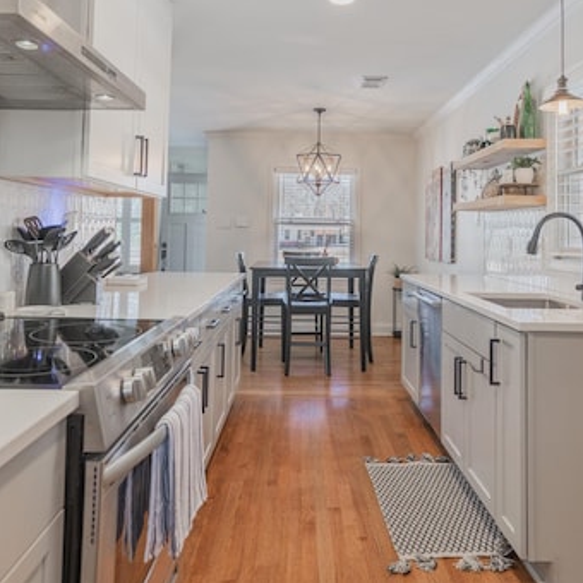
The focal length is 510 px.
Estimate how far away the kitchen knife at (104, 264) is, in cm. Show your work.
Opposite edges: (89, 275), (119, 254)
Actual size parallel to the image plane ~ 14.8 cm
Apparent size = sqrt((119 - 89)**2 + (275 - 254)**2) = 37 px
Depth = focal length * actual size / apparent size = 510 * 14.8 / 37 = 204.0 cm
